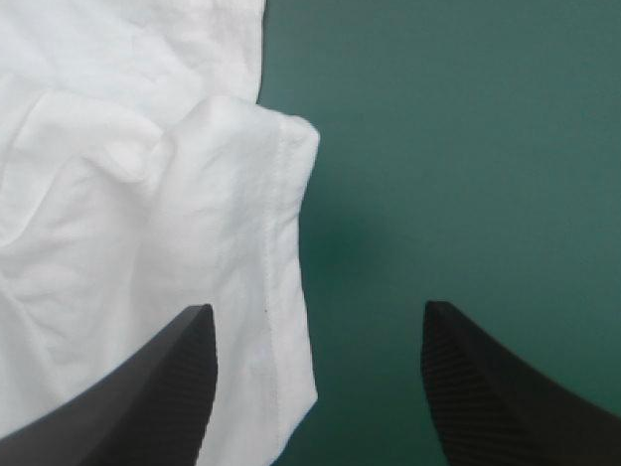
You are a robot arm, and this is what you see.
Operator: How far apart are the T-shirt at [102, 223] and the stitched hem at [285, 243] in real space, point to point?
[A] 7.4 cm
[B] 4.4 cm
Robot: [A] 7.4 cm
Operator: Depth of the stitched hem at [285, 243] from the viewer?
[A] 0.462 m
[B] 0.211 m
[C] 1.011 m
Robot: [B] 0.211 m
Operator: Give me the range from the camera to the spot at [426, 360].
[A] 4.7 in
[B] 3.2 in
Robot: [A] 4.7 in
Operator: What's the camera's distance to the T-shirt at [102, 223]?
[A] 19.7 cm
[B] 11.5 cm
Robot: [A] 19.7 cm
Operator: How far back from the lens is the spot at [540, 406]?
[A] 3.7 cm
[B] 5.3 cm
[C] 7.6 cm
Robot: [C] 7.6 cm
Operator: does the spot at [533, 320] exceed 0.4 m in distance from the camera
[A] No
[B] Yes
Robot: [A] No
